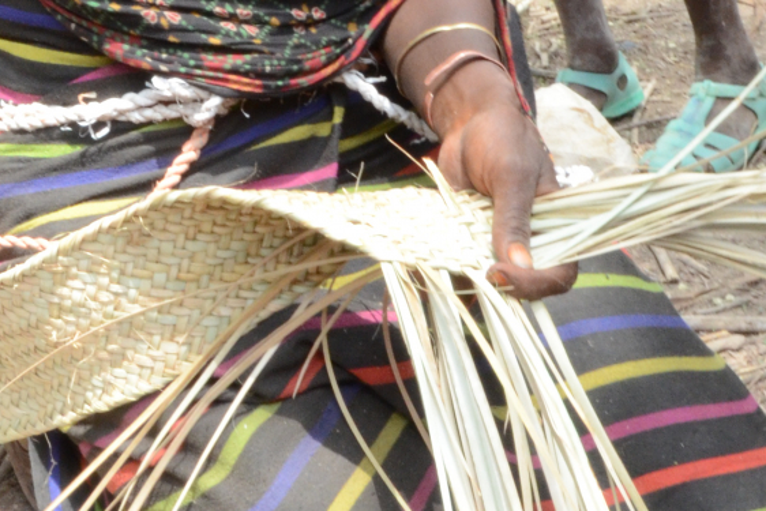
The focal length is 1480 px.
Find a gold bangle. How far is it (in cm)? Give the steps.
Position in the image: (436, 32)
Edge pixels: (395, 59), (489, 30)
Apparent span = √((489 − 395)² + (59 − 30)²) = 98 px
Real span ≈ 6.6 cm
Depth = focal length × real span ÷ apparent span = 1480 × 6.6 ÷ 98 = 99.7 cm
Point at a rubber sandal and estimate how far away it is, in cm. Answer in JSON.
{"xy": [716, 141], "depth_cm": 162.9}
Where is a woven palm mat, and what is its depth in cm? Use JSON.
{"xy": [85, 303], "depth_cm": 87.1}
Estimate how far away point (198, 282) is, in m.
0.865
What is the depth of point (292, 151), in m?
1.004
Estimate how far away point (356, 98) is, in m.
1.033
